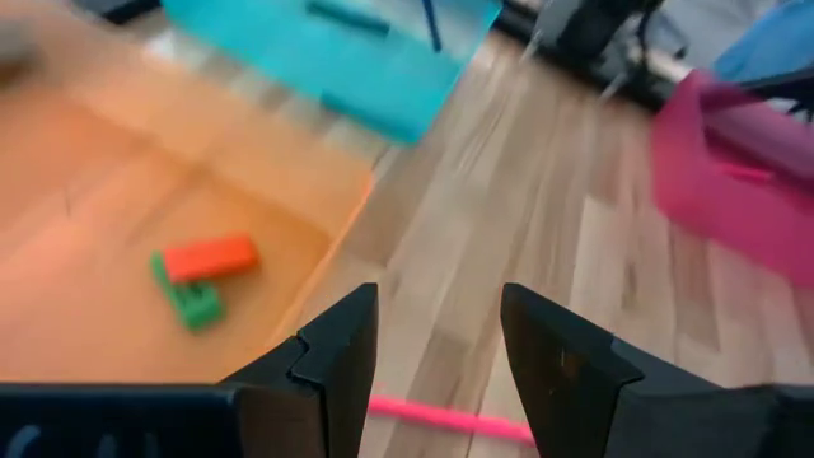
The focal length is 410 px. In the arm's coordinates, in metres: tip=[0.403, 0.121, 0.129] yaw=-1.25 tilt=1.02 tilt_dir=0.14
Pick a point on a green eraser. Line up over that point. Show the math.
Green eraser: at (193, 297)
Going straight down, the gripper lands at: (356, 422)
Error right in the image ≈ -0.096 m
Error up in the image ≈ 0.055 m
Image right, in the arm's axes = (cos(yaw), sin(yaw)) = (cos(-1.25), sin(-1.25)) = (0.315, -0.949)
Image up, in the arm's axes = (-sin(yaw), cos(yaw)) = (0.949, 0.315)
Move = error right × image right + error up × image up = -0.096 × (0.315, -0.949) + 0.055 × (0.949, 0.315) = (0.022, 0.108) m
Target = tip + move = (0.403, 0.121) + (0.022, 0.108) = (0.425, 0.229) m
Length of the move = √(0.022² + 0.108²) = 0.110 m
Lined up before the move (within 0.02 m)? 0.110 ≥ 0.02, so no
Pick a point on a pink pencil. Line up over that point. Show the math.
Pink pencil: at (462, 421)
Going straight down, the gripper lands at: (356, 422)
Error right in the image ≈ 0.060 m
Error up in the image ≈ 0.003 m
Image right, in the arm's axes = (cos(yaw), sin(yaw)) = (cos(-1.25), sin(-1.25)) = (0.315, -0.949)
Image up, in the arm's axes = (-sin(yaw), cos(yaw)) = (0.949, 0.315)
Move = error right × image right + error up × image up = 0.060 × (0.315, -0.949) + 0.003 × (0.949, 0.315) = (0.022, -0.056) m
Target = tip + move = (0.403, 0.121) + (0.022, -0.056) = (0.425, 0.065) m
Length of the move = √(0.022² + (-0.056)²) = 0.060 m
Lined up before the move (within 0.02 m)? 0.060 ≥ 0.02, so no
